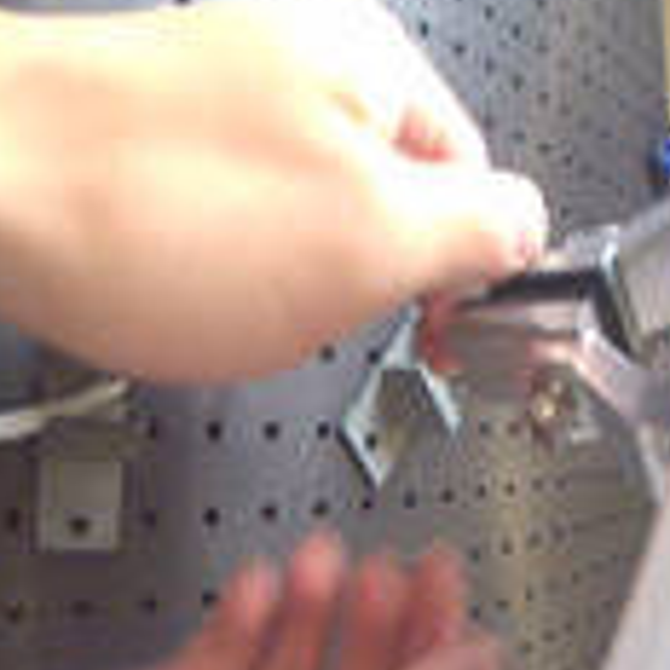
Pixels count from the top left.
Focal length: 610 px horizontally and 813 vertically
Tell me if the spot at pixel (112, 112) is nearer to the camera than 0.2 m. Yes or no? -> Yes.
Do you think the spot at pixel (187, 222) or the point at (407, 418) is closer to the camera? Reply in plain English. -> The spot at pixel (187, 222) is closer to the camera.
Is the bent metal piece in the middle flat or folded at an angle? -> Folded at an angle.
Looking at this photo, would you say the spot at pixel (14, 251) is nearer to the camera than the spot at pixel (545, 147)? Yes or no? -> Yes.
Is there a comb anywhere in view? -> No, there isn't.
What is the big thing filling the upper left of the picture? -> It is a person's hand.
